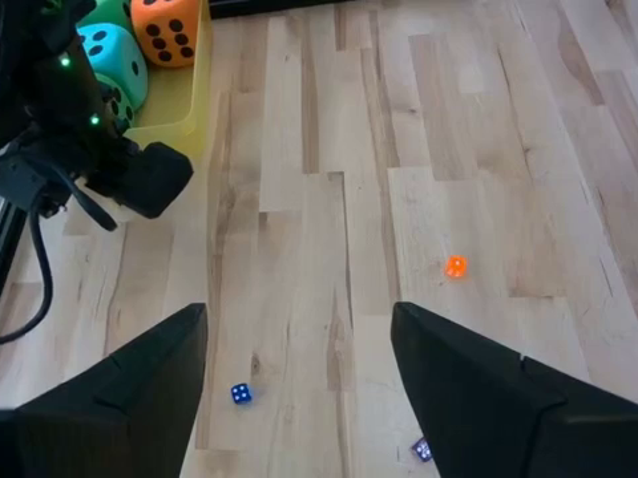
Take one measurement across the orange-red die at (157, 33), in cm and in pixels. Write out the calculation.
Actual size ~ 7.5 cm
Edges: (136, 33), (197, 33)
Size in the image = 197 - 136 = 61 px
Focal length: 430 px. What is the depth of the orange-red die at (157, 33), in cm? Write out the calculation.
Distance = focal length * actual size / size in the image = 430 * 7.5 / 61 = 52.9 cm
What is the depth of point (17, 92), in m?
0.29
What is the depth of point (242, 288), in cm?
40.5
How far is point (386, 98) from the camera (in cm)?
48.2
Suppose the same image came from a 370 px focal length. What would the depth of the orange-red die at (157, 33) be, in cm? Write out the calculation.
Distance = focal length * actual size / size in the image = 370 * 7.5 / 61 = 45.5 cm
